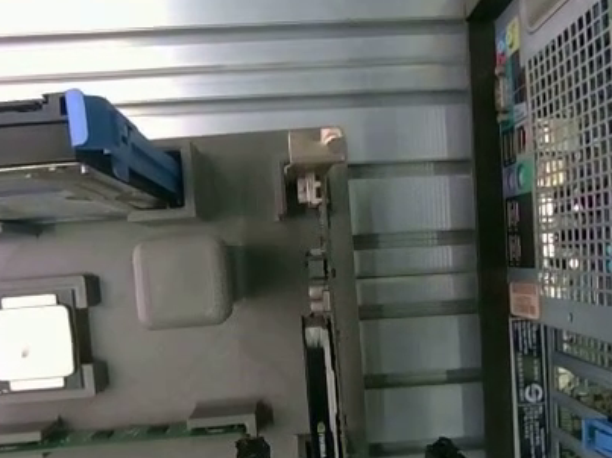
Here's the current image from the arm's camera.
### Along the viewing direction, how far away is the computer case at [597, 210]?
~22.1 centimetres.

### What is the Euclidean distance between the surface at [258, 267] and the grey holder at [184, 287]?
~14.2 centimetres.

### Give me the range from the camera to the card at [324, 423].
~25.1 centimetres.

